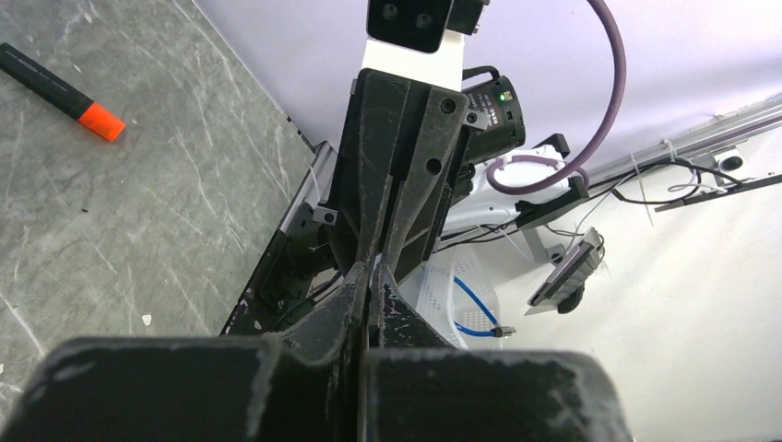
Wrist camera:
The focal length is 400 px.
<question>How big is the sideways gap from the hand to the orange-tipped marker at (30, 74), and which way?</question>
<answer>0.312 m to the left</answer>
<question>what is distance of the orange-tipped marker at (30, 74) to the camera</question>
<answer>0.347 m</answer>
